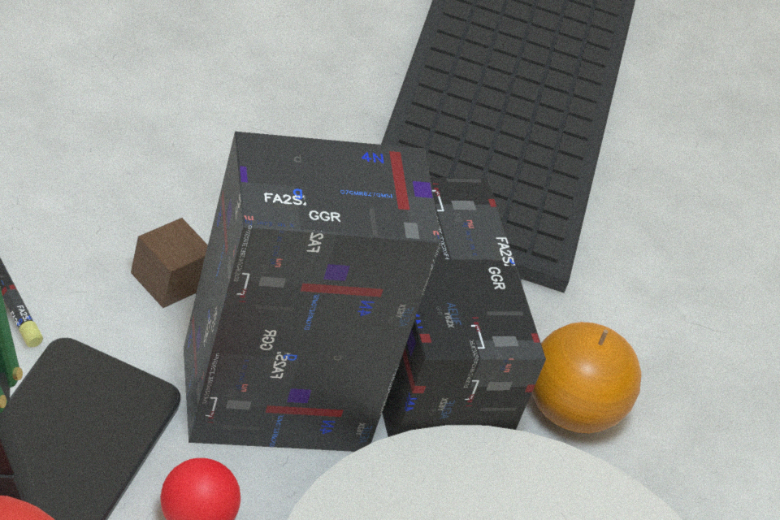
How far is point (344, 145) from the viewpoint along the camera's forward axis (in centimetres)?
102.4

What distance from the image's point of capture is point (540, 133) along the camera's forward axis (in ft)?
4.241

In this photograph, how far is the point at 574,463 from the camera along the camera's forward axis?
3.632 feet

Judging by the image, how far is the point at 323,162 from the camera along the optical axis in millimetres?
1013

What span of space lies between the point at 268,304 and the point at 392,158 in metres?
0.094

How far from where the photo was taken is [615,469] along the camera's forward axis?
1.108 metres

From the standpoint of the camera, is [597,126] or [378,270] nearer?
[378,270]

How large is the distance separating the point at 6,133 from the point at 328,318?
287 millimetres

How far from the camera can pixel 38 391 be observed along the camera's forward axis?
1.075 m

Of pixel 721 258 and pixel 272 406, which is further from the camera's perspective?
pixel 721 258

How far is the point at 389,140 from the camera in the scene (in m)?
1.261

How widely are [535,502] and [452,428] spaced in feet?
0.190

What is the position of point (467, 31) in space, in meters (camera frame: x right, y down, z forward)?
(0.050, -0.148, 1.351)

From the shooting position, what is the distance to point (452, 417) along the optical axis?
1099mm

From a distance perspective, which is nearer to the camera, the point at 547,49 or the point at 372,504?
the point at 372,504

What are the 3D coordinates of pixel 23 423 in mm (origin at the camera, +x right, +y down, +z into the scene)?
(-186, 83, 1058)

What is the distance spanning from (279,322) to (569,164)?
31.7 cm

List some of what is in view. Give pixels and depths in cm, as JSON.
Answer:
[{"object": "ball", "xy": [200, 491], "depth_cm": 101.7}]
